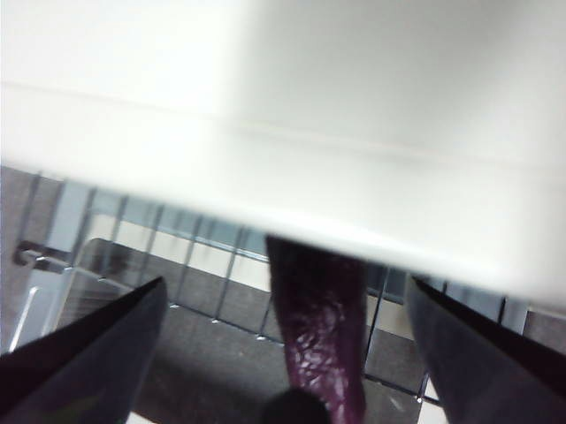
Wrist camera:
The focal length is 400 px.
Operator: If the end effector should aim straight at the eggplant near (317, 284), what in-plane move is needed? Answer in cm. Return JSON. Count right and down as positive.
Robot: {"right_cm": 0.7, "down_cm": -0.5}
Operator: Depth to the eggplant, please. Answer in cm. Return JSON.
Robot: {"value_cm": 12.4}
